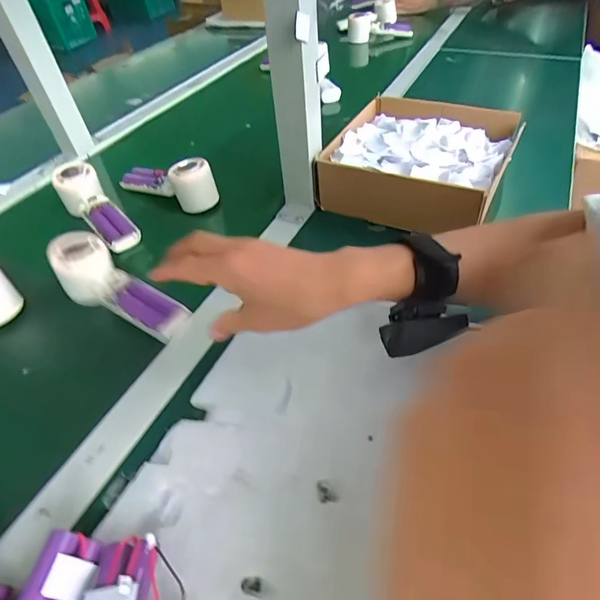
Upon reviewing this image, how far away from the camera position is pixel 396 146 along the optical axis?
0.485 metres

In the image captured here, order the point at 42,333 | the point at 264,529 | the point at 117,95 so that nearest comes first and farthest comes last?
the point at 264,529 → the point at 42,333 → the point at 117,95

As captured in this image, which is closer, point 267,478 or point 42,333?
point 267,478

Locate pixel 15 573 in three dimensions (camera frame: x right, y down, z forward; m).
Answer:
(-0.192, 0.185, 0.273)

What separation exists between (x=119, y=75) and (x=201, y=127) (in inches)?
21.90

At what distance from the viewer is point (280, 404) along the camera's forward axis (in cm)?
34.0

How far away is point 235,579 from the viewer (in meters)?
0.262

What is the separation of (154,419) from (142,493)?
64 mm

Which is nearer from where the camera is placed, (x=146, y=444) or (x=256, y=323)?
(x=256, y=323)

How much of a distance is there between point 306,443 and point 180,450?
0.100 metres

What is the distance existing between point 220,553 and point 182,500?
46mm

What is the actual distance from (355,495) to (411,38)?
120.4cm

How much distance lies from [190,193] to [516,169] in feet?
1.766

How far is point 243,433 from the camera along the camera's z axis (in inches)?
12.88

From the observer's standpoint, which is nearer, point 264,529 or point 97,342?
point 264,529

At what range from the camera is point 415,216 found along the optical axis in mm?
477

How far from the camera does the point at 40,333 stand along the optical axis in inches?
18.20

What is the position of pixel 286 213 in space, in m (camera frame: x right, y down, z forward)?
(-0.019, -0.117, 0.548)

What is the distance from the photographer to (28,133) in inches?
32.90

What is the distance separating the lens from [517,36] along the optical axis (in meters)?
1.360

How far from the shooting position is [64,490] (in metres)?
0.314

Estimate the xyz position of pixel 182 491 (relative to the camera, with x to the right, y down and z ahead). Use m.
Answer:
(-0.086, 0.141, 0.297)

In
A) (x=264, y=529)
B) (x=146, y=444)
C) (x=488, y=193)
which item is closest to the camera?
(x=264, y=529)
